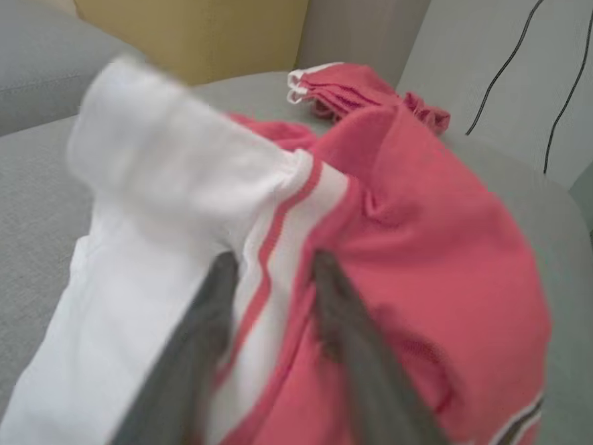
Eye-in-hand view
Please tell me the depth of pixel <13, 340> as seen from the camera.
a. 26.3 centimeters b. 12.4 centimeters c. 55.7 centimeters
b. 12.4 centimeters
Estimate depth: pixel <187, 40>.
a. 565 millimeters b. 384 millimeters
a. 565 millimeters
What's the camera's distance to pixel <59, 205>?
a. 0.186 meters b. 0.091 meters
a. 0.186 meters
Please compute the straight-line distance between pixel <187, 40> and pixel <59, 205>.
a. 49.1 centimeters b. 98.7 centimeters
a. 49.1 centimeters
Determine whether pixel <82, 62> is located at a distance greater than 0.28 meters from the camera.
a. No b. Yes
b. Yes
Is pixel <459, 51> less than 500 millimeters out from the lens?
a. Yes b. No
b. No
